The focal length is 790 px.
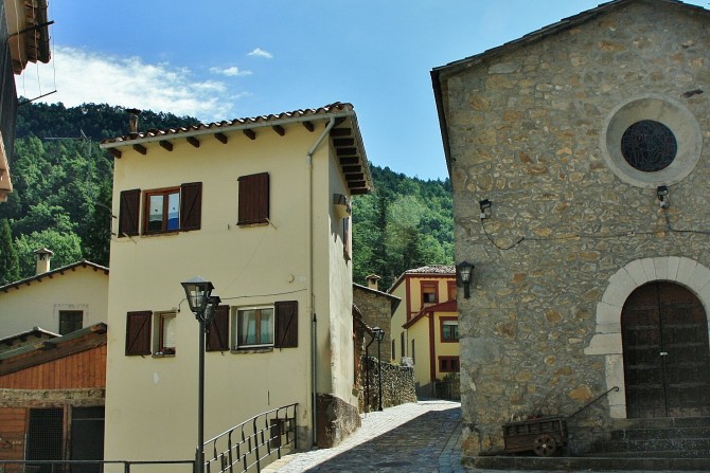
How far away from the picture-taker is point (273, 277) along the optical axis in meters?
16.5

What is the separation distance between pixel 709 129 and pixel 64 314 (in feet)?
70.8

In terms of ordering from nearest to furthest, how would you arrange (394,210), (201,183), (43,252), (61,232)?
(201,183), (43,252), (61,232), (394,210)

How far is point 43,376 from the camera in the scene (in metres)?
18.1

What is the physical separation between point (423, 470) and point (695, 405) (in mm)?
4181

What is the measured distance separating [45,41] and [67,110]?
68072 millimetres

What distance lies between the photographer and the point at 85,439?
1766 centimetres

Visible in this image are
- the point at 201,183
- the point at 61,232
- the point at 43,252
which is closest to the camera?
the point at 201,183

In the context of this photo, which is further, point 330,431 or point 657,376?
point 330,431

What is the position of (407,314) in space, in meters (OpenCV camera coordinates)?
(3.35, 5.02, 50.03)

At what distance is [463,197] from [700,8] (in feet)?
15.7

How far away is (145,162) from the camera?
18238mm

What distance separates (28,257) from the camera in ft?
186

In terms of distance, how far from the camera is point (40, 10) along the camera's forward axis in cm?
976

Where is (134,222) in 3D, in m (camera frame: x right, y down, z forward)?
(-4.98, -0.30, 17.92)

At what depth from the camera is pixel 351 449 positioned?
14435 millimetres

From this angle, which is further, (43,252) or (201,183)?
(43,252)

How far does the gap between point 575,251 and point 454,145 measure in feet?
8.43

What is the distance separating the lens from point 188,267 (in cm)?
1726

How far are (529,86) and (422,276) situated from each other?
3826 centimetres

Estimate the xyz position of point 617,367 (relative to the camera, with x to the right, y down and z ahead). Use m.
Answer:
(3.93, 1.97, 11.62)

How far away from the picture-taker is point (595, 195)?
12308 mm

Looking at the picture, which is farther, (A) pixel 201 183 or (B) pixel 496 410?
(A) pixel 201 183
